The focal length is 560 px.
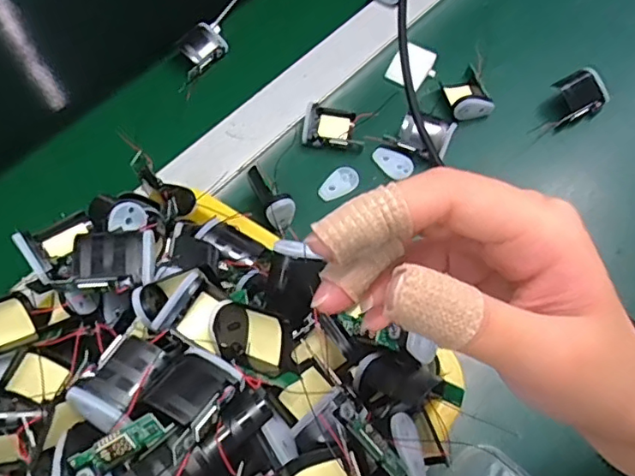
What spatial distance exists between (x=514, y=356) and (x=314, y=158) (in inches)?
12.74

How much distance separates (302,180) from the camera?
17.60 inches

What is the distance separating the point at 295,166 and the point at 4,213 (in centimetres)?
25.6

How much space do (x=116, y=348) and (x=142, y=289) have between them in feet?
0.117

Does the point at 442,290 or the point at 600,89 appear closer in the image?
the point at 442,290

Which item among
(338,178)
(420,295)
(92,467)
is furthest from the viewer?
(338,178)

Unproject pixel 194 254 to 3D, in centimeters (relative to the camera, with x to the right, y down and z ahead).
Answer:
(-7.7, 1.0, 34.8)

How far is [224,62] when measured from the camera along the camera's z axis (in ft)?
1.794

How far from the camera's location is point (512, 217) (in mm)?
158

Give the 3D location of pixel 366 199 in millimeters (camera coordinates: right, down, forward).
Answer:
(14, -11, 158)

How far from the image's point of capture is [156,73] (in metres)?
0.510

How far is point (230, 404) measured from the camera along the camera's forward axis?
0.267 meters

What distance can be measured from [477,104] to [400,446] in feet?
1.000

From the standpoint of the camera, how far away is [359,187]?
449 mm

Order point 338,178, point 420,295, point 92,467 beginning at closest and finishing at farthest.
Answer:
point 420,295, point 92,467, point 338,178

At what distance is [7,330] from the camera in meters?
0.333

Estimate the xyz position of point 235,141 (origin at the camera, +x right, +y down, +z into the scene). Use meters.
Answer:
(-0.070, -0.082, 0.471)

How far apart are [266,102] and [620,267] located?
316 millimetres

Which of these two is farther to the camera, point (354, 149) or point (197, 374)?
point (354, 149)

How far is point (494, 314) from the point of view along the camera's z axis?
0.506 ft

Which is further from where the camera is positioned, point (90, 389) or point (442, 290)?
point (90, 389)

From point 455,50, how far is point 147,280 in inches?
13.74

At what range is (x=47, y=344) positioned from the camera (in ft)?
1.048
